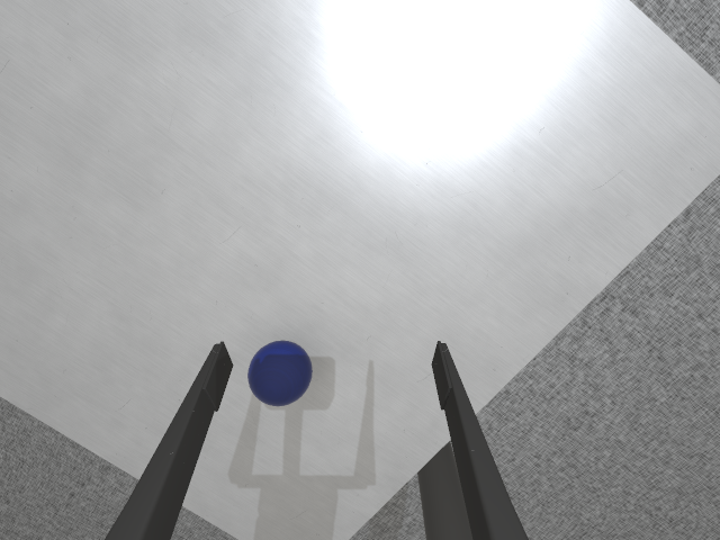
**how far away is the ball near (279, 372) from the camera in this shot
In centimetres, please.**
26.6 cm.

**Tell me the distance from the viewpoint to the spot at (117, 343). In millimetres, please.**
328 mm.

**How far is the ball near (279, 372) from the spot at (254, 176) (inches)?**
6.6 in.

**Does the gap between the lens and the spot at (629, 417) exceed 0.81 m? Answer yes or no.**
Yes.

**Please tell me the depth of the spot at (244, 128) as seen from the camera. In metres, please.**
0.270 m.

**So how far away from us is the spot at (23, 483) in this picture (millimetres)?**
1487 mm.

